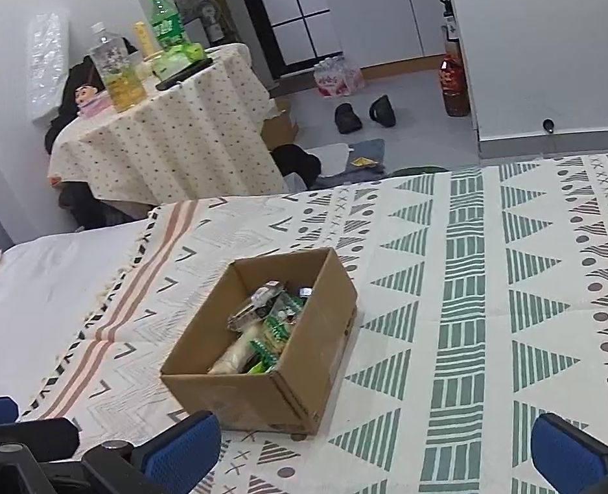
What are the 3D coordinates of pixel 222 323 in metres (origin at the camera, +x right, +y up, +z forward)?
(-0.105, -0.095, 0.600)

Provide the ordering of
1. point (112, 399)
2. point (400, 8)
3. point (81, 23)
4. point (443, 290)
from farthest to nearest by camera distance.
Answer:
point (400, 8)
point (81, 23)
point (112, 399)
point (443, 290)

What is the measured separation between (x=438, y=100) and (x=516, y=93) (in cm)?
75.5

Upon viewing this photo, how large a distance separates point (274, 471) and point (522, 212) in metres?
0.50

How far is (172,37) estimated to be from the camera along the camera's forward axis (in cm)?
119.2

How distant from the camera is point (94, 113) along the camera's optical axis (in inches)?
48.78

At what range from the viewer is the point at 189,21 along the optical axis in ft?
10.05

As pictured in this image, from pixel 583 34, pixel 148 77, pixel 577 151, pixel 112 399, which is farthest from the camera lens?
pixel 577 151

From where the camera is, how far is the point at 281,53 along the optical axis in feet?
11.64

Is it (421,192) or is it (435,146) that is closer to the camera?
(421,192)

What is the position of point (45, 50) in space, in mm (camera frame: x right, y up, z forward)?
(-1116, 849, 1725)

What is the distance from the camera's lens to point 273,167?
127.7 centimetres

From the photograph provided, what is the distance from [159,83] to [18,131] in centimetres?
99.7

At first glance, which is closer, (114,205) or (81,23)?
(114,205)

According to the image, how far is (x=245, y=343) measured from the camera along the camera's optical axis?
56.6 cm

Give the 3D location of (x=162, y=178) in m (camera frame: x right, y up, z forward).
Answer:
(-0.344, 0.168, 1.131)

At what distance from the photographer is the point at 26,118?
5.619ft

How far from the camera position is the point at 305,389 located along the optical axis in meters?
0.46

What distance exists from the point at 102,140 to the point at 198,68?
0.943ft

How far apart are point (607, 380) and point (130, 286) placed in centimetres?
82.0

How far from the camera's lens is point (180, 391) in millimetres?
488

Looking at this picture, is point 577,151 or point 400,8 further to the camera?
point 400,8

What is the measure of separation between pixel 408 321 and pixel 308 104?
253.3cm
